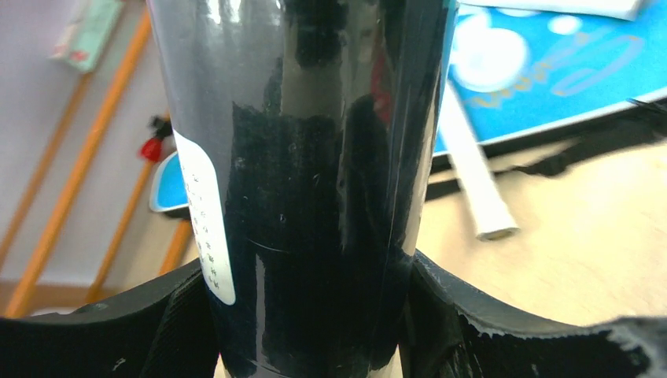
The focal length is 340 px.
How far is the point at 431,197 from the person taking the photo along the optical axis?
33.1 cm

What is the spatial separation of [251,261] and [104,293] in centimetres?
63.2

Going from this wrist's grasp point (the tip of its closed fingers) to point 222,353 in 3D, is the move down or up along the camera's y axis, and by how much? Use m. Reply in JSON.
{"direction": "down", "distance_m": 0.023}

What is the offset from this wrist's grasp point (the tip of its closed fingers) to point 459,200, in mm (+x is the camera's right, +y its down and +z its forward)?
(122, -17, 170)

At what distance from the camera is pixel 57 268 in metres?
0.53

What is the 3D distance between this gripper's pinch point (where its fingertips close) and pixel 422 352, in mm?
59

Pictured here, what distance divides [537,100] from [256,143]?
0.31 metres

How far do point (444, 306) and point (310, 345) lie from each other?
37mm

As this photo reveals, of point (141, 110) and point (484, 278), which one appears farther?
point (141, 110)

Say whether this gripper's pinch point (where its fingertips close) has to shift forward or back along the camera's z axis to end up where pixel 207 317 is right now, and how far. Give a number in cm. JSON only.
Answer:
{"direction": "back", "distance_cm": 3.7}

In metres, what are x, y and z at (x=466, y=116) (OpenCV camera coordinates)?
(0.124, -0.073, 0.326)

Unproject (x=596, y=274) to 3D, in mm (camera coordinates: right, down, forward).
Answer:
(194, 62, 251)

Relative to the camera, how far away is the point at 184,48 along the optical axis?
0.201 ft

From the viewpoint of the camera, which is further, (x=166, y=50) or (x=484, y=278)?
(x=484, y=278)

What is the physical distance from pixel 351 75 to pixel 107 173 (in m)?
0.62

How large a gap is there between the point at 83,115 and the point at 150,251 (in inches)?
9.06

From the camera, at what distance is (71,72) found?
19.37 inches

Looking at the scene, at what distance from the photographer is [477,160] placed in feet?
0.94

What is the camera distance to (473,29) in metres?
0.35

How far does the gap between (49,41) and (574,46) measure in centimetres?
64.4

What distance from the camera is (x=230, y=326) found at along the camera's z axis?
8.9cm

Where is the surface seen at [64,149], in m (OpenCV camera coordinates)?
(-0.407, -0.064, 0.495)

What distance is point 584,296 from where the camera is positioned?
0.824ft

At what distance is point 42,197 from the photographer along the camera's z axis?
0.48 meters

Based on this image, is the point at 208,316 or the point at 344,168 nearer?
the point at 344,168

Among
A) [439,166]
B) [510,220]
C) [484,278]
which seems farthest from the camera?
[439,166]

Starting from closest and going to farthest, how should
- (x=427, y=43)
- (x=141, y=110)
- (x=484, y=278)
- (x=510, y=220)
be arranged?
(x=427, y=43) → (x=510, y=220) → (x=484, y=278) → (x=141, y=110)
